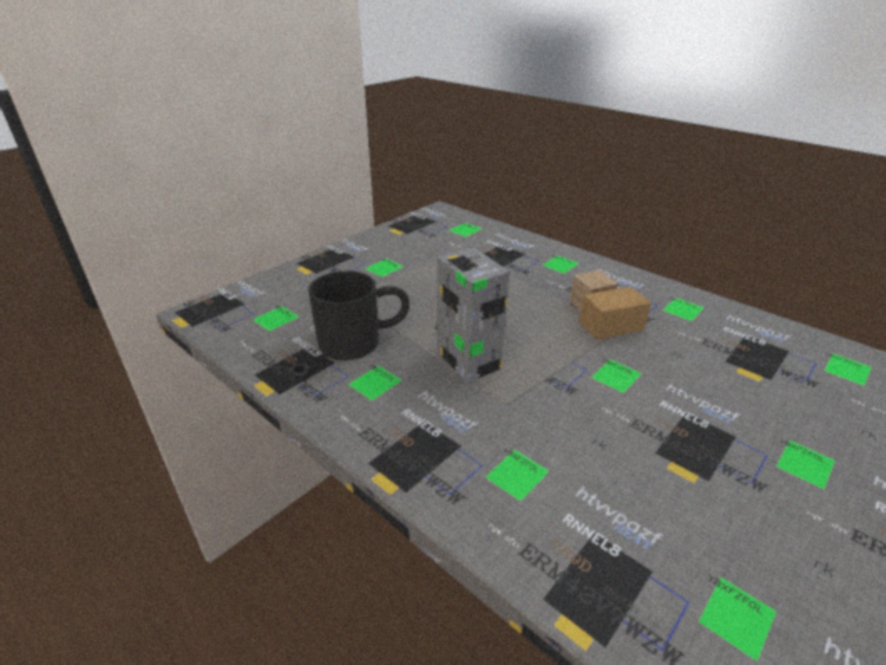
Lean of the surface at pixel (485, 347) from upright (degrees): 0
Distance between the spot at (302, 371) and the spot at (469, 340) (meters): 0.178
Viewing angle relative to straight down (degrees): 55
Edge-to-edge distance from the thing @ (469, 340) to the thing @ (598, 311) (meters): 0.128
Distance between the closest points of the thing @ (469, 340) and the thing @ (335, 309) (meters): 0.046
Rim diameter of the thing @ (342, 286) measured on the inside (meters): 0.066
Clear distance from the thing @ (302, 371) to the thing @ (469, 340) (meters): 0.138
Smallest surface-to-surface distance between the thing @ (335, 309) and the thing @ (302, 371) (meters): 0.028
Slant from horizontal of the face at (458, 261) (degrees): 1
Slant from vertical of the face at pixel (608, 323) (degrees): 0
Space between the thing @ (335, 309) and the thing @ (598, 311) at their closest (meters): 0.204
